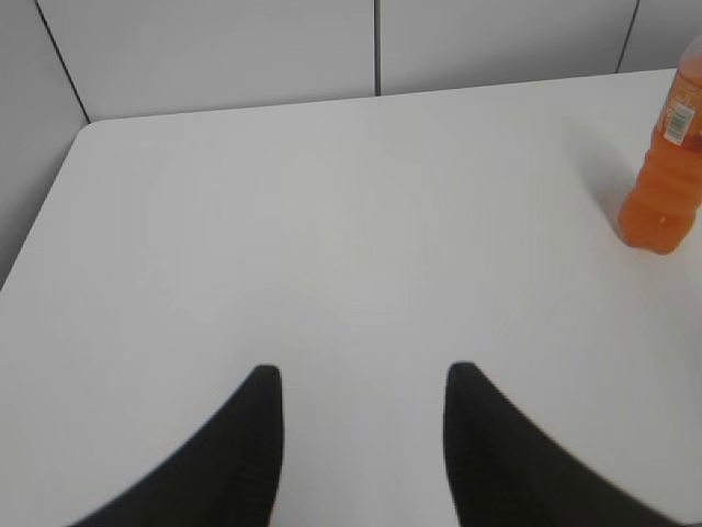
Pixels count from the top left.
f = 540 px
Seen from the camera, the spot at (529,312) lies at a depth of 436 mm.
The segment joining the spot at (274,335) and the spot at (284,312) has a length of 24 mm.
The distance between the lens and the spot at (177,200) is 565 mm.
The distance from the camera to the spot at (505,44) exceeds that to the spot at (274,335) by 265 mm.
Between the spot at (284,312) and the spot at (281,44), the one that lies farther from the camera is the spot at (281,44).
